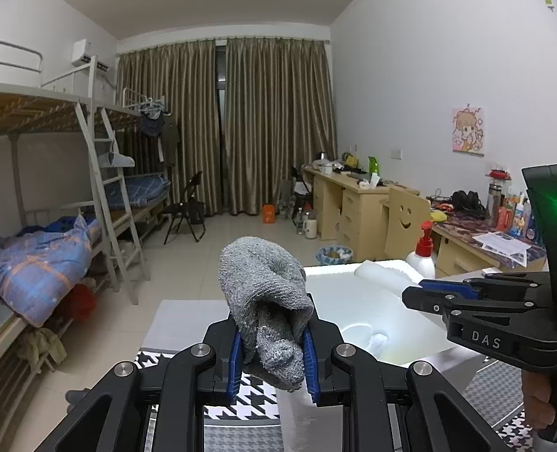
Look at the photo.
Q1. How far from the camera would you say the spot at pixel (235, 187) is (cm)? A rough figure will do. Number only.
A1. 375

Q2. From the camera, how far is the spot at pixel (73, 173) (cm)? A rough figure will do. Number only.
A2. 226

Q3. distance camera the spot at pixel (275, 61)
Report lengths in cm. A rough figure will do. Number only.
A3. 327

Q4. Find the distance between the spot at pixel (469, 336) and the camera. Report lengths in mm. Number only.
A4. 100

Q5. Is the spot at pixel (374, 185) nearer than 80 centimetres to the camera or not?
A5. No.

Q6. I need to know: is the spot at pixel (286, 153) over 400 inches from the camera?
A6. No.

